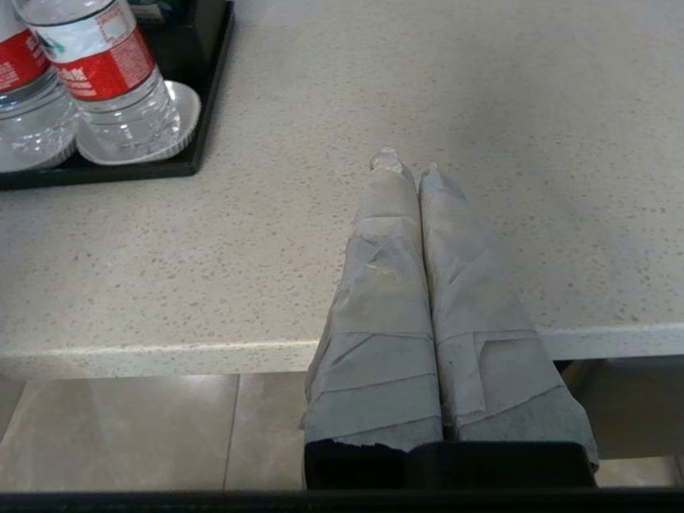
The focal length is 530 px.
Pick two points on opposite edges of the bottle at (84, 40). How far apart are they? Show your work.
Actual size ~ 5.8 cm
Edge pixels: (49, 57), (134, 19)
Size in pixels = sqrt((134 - 49)**2 + (57 - 19)**2) = 93 px
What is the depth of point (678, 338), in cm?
28.1
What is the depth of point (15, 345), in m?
0.286
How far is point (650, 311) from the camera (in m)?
0.281
